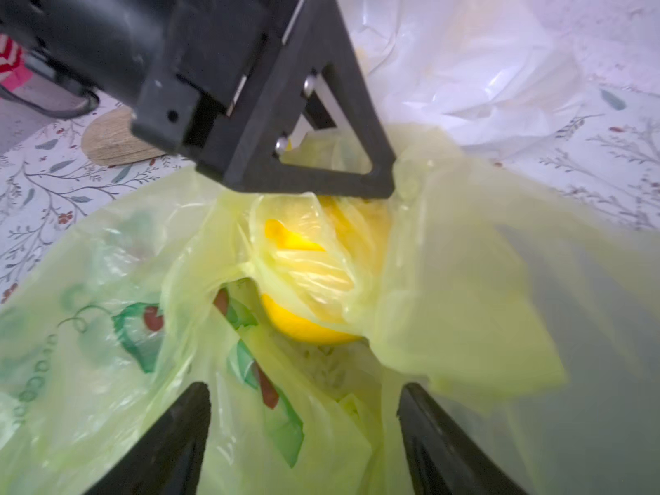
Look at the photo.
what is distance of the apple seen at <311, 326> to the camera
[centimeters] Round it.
13 centimeters
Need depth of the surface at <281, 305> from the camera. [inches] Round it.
5 inches
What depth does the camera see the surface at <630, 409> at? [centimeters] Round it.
15 centimeters
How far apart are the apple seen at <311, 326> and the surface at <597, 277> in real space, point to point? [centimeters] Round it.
18 centimeters
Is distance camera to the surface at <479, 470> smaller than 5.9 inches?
yes
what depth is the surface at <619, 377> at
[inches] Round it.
6 inches
